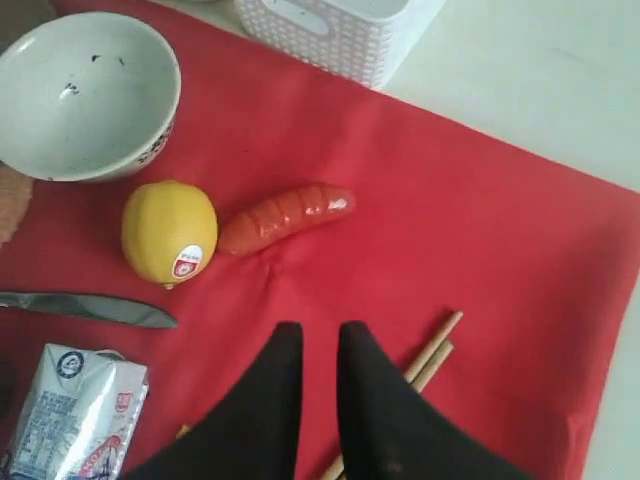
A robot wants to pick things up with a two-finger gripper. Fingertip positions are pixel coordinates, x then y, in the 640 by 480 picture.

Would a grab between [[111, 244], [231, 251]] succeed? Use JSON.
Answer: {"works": true}

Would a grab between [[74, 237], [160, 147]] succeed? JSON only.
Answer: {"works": false, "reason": "misses"}

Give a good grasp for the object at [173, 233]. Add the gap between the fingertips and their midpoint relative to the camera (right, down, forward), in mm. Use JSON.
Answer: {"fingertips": [[124, 286], [223, 190]], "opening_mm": 84, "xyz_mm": [-90, 10, 311]}

